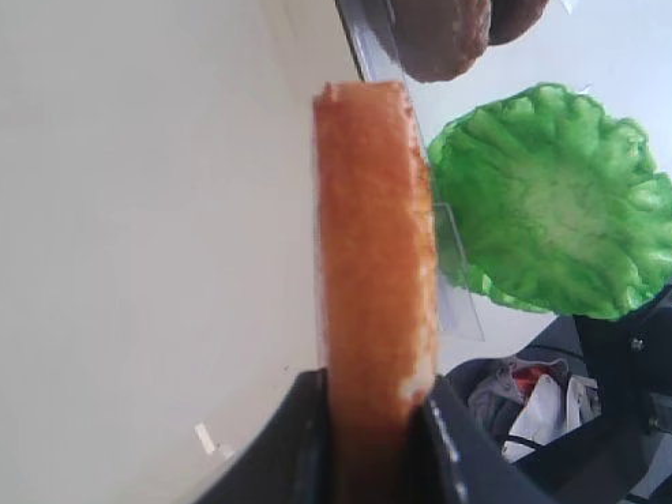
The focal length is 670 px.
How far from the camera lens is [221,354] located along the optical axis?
0.289 metres

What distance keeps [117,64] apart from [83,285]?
8.3cm

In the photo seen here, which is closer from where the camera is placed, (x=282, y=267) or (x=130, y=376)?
(x=130, y=376)

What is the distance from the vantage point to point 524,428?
1508mm

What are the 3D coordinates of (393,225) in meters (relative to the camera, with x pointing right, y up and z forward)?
(0.008, 0.004, 0.094)

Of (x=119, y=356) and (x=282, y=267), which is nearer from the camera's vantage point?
(x=119, y=356)

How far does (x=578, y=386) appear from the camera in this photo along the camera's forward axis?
5.295 feet

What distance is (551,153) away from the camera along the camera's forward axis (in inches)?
11.62

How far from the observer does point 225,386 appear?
0.292 meters

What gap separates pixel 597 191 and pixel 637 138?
0.031 meters

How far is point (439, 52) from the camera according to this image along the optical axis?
0.269m

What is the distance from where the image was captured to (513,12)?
0.884 feet

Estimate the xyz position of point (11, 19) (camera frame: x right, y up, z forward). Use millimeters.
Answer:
(-109, 78, 231)

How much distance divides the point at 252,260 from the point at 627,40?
325 millimetres

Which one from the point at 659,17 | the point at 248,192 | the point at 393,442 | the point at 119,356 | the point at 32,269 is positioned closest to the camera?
the point at 393,442

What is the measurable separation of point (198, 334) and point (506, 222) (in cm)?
15.8

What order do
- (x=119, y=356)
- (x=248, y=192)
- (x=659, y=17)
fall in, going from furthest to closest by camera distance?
(x=659, y=17) > (x=248, y=192) > (x=119, y=356)

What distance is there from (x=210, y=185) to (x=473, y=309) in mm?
152

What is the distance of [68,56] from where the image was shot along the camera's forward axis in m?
0.243

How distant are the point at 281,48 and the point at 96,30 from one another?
0.253 feet

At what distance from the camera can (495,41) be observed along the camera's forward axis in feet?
0.930

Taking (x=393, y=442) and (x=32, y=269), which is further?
(x=32, y=269)

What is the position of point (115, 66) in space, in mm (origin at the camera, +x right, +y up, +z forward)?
(-81, 69, 252)
